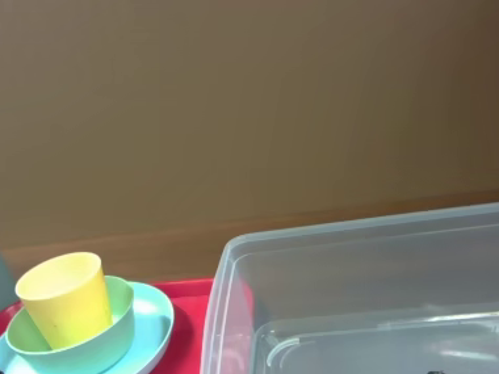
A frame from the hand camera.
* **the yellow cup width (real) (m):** 0.064
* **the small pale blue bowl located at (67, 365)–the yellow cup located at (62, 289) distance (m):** 0.063
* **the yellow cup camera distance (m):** 0.354
